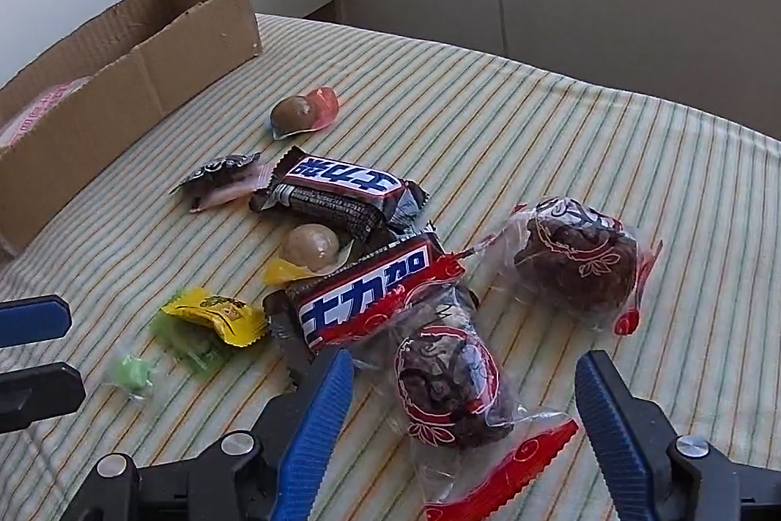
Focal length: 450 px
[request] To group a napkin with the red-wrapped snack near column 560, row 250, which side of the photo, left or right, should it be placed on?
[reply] Right
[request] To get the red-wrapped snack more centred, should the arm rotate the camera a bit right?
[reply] Yes
